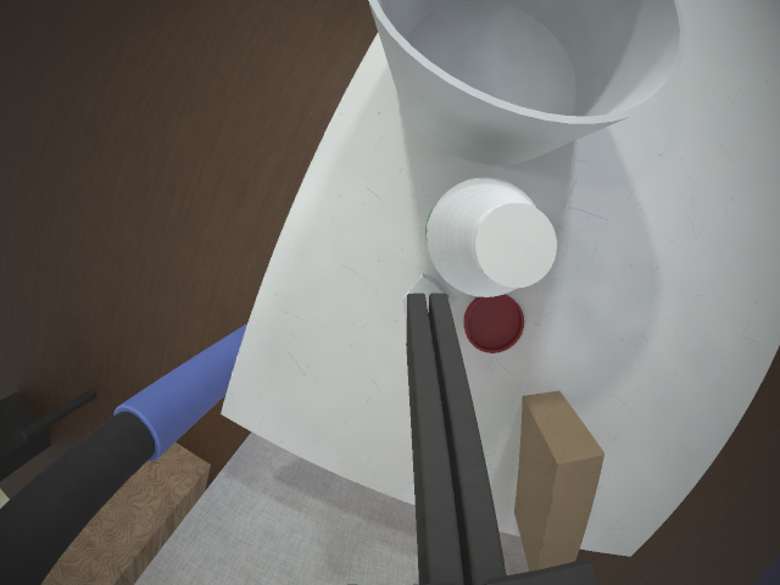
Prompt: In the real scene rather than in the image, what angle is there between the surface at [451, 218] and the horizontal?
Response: 66 degrees

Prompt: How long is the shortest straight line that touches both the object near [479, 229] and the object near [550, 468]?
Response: 14 cm

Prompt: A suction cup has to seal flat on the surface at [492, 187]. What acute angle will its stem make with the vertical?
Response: 66 degrees

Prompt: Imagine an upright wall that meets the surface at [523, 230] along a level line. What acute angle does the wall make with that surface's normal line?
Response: 0 degrees

